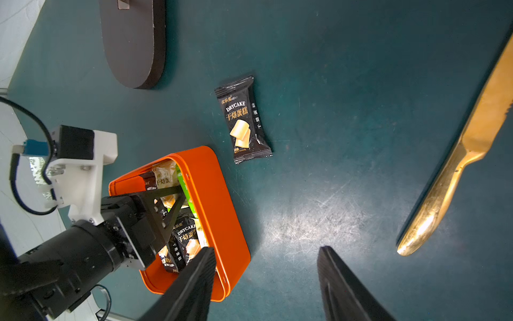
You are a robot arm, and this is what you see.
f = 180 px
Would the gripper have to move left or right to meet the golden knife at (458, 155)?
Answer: right
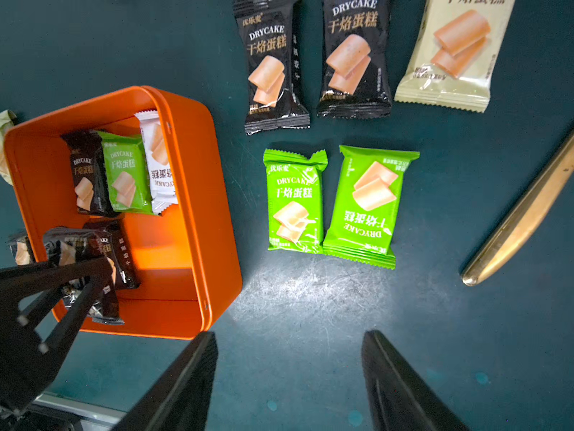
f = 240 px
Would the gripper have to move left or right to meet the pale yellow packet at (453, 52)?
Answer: right
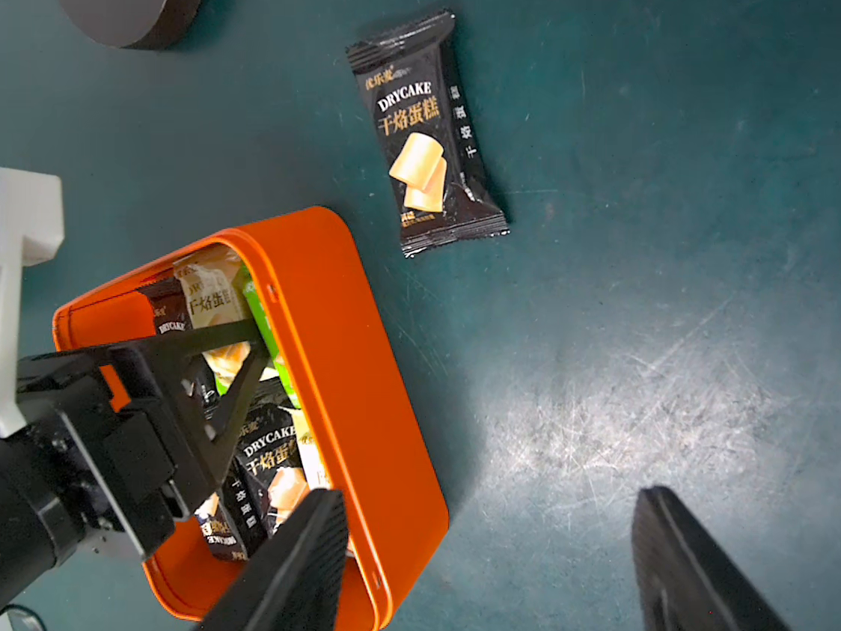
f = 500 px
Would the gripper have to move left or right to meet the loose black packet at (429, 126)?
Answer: left
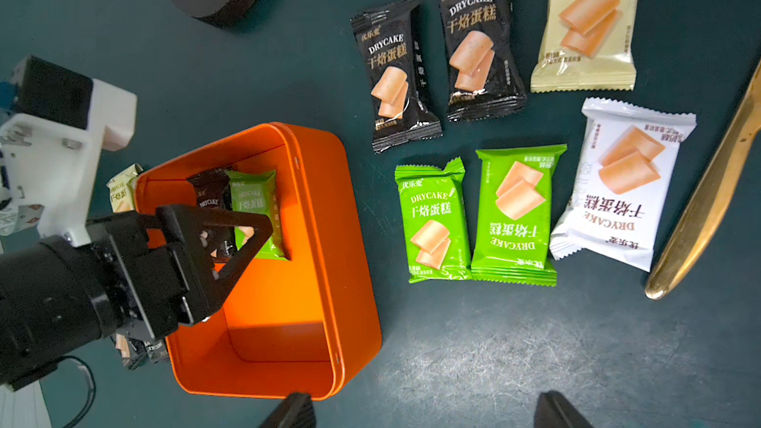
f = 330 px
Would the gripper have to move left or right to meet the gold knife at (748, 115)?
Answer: right
